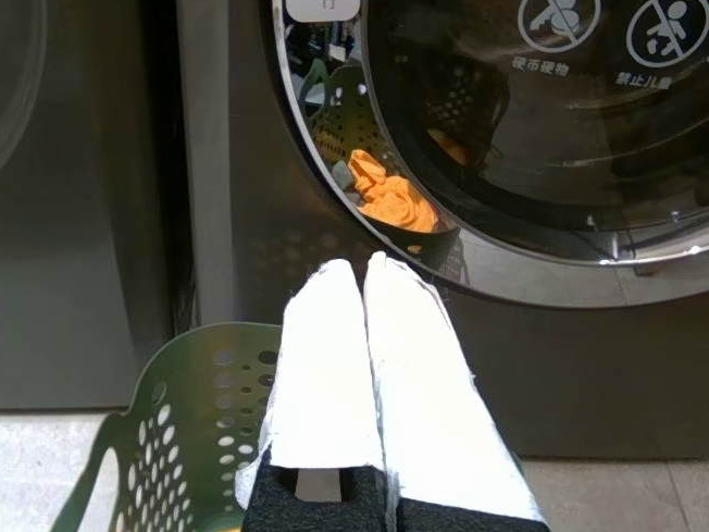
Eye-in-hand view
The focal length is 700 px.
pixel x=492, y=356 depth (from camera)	72.5cm.
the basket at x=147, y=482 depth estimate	55.8cm.
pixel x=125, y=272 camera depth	69.1cm.
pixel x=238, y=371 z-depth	61.4cm.
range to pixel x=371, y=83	51.3cm.
